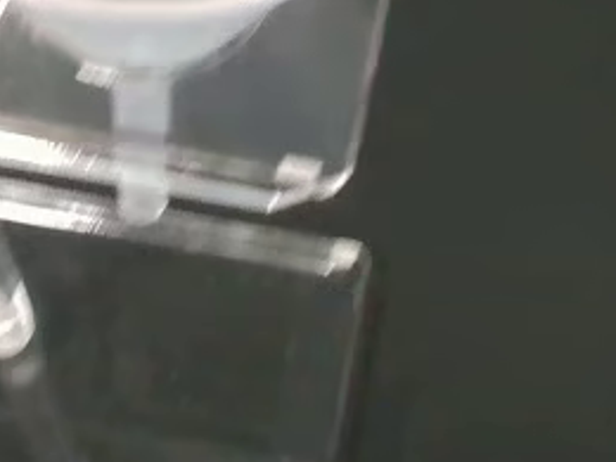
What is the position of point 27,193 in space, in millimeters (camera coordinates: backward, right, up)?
(-441, -86, 12)

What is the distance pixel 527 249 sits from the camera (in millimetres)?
438

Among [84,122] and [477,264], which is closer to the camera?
[84,122]

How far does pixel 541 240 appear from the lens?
0.439m

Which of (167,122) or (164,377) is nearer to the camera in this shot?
(167,122)

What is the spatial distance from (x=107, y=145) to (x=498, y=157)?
234 millimetres

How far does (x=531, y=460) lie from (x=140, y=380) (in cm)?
11.2

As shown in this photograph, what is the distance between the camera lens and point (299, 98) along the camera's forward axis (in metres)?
0.239

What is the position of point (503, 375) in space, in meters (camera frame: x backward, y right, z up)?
(-0.418, 0.056, -0.042)

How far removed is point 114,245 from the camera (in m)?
0.432

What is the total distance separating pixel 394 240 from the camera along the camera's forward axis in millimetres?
438

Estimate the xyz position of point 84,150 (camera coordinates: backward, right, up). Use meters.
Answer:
(-0.239, -0.037, 0.013)

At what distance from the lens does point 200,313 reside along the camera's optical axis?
0.423m

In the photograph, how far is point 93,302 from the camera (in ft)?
1.389

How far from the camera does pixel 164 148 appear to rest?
237mm

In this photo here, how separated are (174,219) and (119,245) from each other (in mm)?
18

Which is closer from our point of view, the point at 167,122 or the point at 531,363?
the point at 167,122

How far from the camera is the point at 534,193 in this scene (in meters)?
0.448

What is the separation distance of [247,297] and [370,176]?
5.7cm

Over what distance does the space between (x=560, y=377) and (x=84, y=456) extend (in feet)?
0.450
